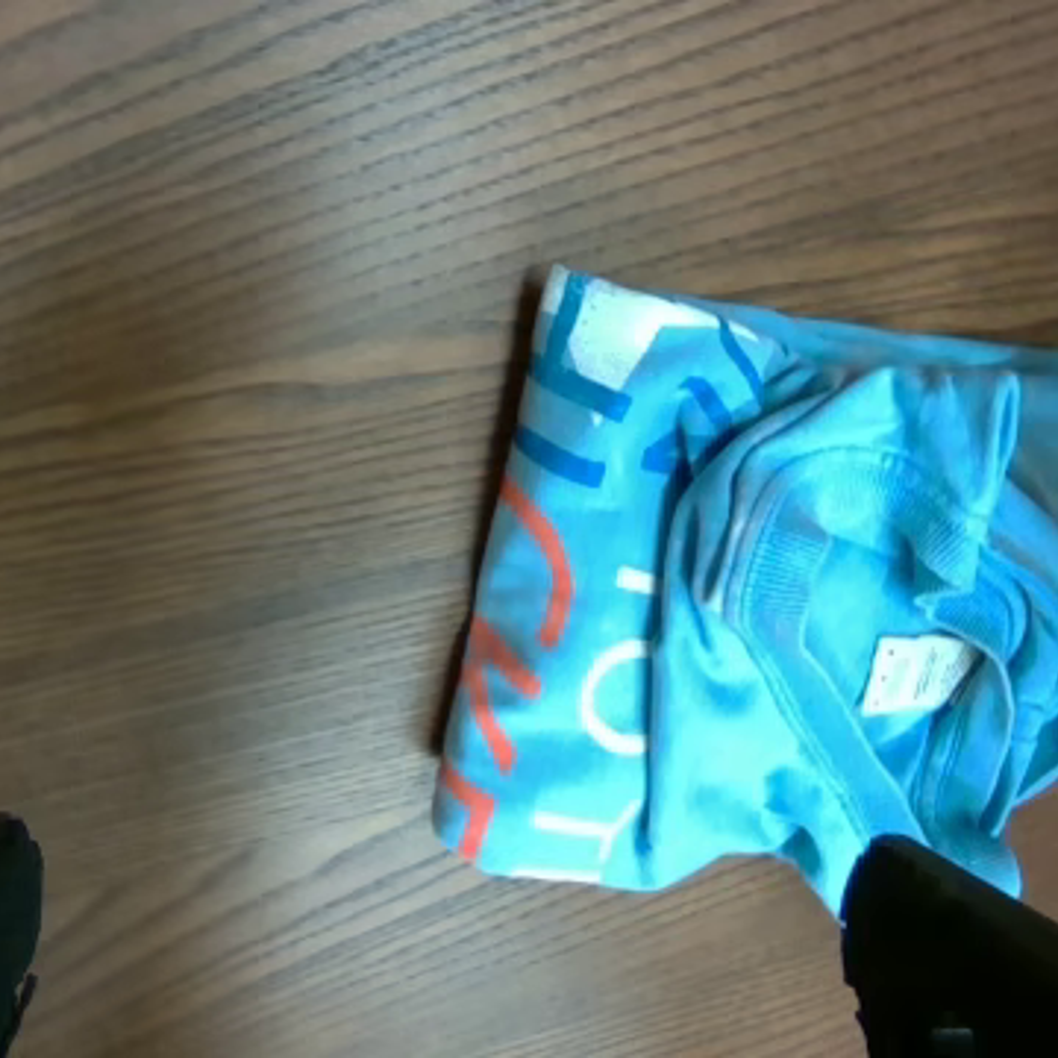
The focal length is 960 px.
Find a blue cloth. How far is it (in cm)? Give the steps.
Position in the image: (789, 671)
Endpoints: (765, 851), (848, 325)
Size in the image = √((848 − 765)² + (851 − 325)²) = 533 px
Physical size ≈ 17.8 cm
Depth = focal length × physical size / size in the image = 960 × 17.8 / 533 = 32.1 cm
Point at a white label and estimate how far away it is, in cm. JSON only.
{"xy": [921, 662], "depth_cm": 31.7}
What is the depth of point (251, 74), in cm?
26.3
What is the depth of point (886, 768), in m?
0.321
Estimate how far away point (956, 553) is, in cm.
28.8
